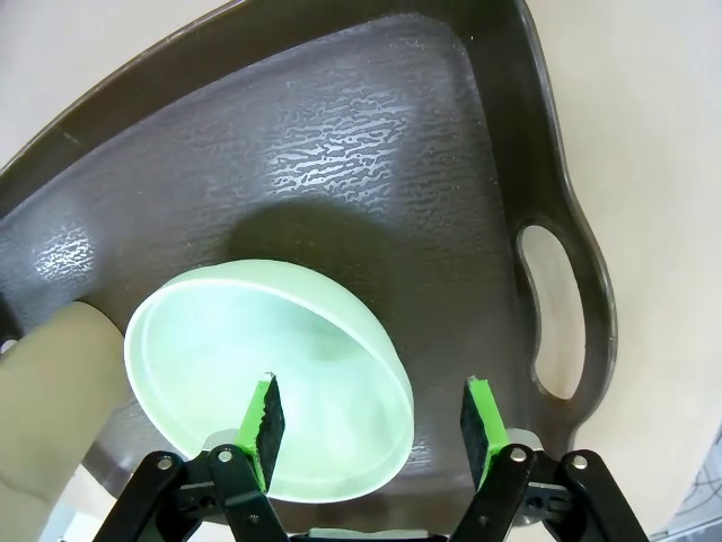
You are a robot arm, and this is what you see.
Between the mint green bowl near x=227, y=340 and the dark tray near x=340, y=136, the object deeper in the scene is the mint green bowl.
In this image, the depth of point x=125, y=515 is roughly 7.3 cm.
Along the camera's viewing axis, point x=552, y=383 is 17.3 cm out.
